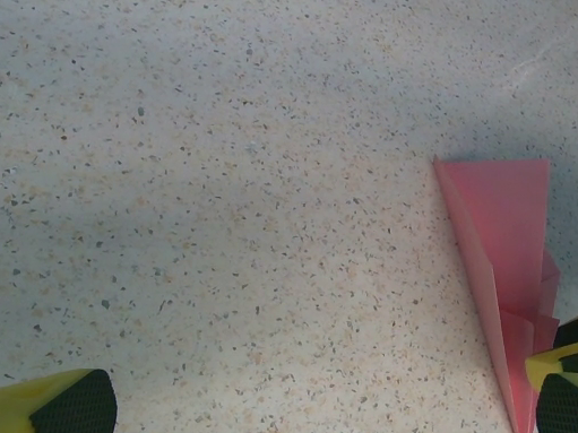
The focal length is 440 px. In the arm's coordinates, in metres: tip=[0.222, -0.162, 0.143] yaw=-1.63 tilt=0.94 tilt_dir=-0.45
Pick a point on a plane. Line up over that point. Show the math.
Plane: at (506, 245)
Going straight down, the gripper lands at: (193, 399)
Offset right in the image ~ 0.216 m
Offset up in the image ~ 0.109 m
Image right, in the arm's axes = (cos(yaw), sin(yaw)) = (cos(-1.63), sin(-1.63)) = (-0.059, -0.998)
Image up, in the arm's axes = (-sin(yaw), cos(yaw)) = (0.998, -0.059)
Move = offset right * image right + offset up * image up = 0.216 * (-0.059, -0.998) + 0.109 * (0.998, -0.059) = (0.096, -0.222) m
Goal = tip + move = (0.222, -0.162) + (0.096, -0.222) = (0.318, -0.384) m
Length of the move = sqrt(0.096**2 + (-0.222)**2) = 0.242 m
Lined up already (within 0.02 m)? 0.242 >= 0.02, so no
